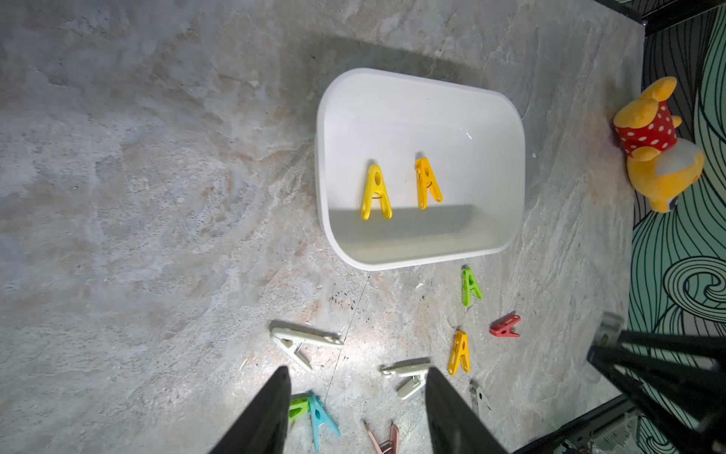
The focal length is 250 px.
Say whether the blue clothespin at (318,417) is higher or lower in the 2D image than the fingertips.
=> lower
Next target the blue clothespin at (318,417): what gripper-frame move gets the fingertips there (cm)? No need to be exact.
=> left 4 / down 21 / forward 10
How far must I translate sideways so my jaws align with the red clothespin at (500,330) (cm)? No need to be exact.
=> right 21
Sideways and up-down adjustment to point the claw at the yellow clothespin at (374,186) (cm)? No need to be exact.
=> right 2 / up 0
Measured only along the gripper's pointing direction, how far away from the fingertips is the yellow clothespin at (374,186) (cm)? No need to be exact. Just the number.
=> 21
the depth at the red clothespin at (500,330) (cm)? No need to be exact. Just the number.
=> 37
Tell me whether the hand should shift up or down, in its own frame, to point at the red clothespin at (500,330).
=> down
